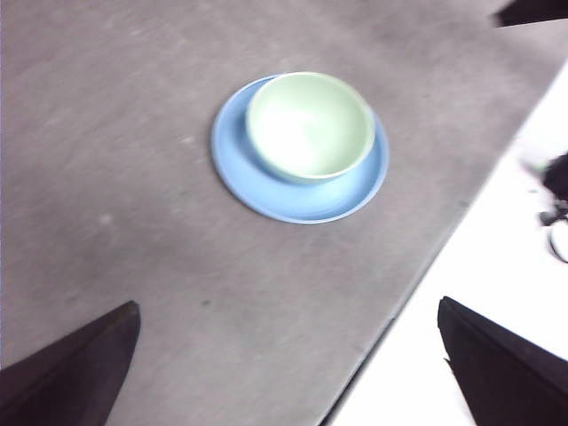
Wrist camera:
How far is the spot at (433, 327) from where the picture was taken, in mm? 423
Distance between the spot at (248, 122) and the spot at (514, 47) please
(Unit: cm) 45.4
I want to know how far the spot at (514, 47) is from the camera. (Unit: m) 0.618
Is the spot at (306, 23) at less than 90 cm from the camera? Yes
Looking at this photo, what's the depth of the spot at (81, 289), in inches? 15.2
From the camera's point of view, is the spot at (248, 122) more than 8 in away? Yes
